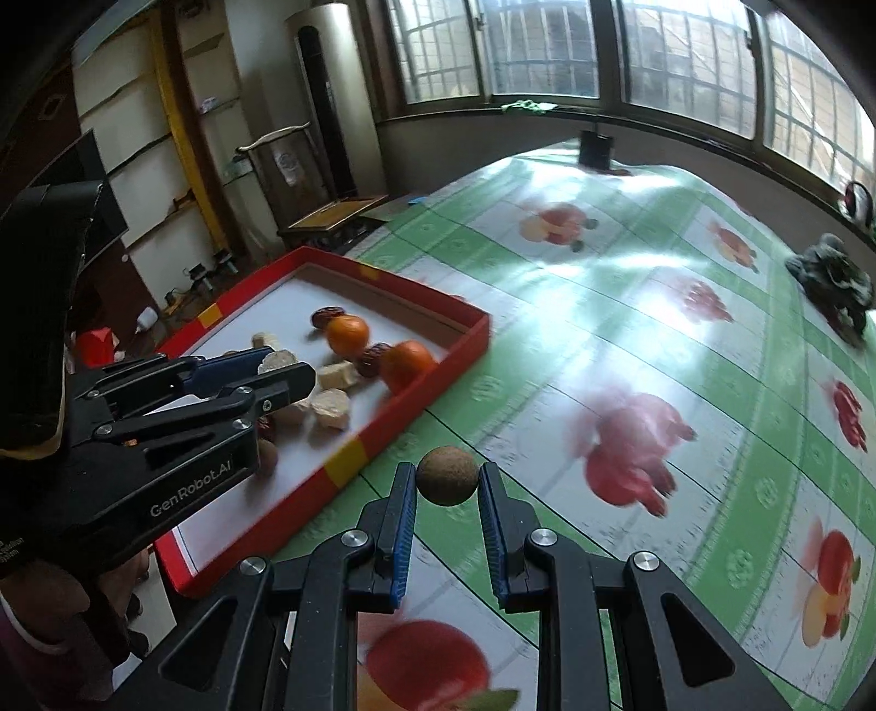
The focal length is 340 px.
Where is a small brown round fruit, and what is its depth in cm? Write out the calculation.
Location: (448, 470)
Opposite edges: (435, 504), (459, 449)
Apparent size = √((459 − 435)² + (504 − 449)²) = 60 px
Physical size ≈ 2.1 cm
Depth = focal length × physical size ÷ apparent size = 340 × 2.1 ÷ 60 = 11.9 cm
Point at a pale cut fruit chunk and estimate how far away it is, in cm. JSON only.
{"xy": [329, 406], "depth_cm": 20.2}
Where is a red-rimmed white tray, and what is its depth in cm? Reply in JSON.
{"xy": [436, 322], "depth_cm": 26.9}
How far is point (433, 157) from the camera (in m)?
1.516
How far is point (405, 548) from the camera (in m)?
0.082
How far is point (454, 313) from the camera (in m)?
0.254
